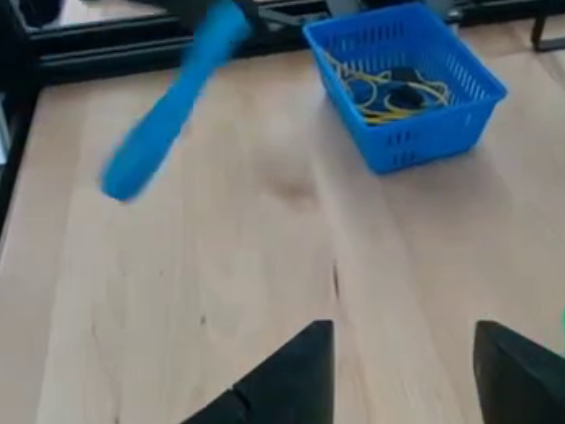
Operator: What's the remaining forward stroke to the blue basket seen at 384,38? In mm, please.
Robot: Roughly 425 millimeters.
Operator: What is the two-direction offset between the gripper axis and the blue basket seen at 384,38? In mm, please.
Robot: 9 millimeters to the right, then 69 millimeters up.
